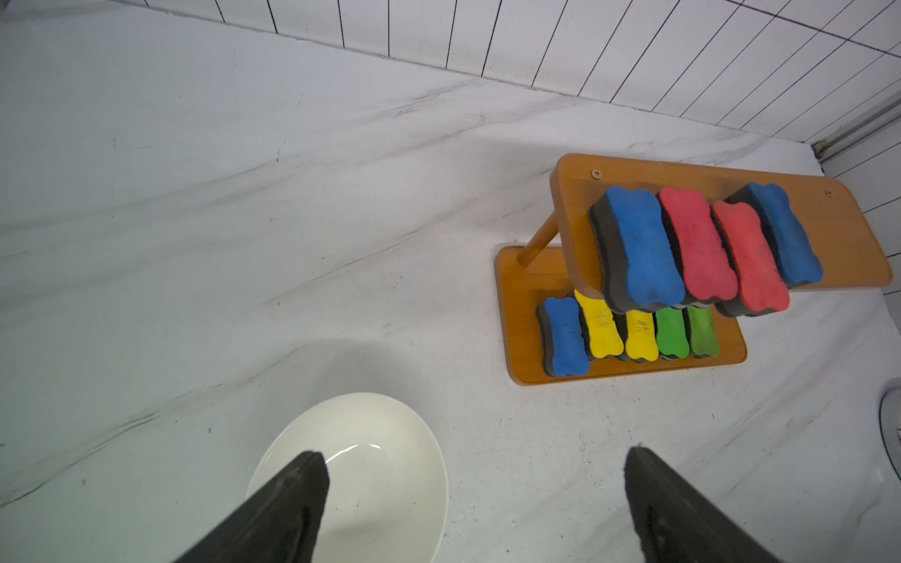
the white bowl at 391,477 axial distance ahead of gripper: 9.7 centimetres.
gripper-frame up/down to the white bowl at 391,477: 15.6 centimetres down.
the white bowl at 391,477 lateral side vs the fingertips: Left.
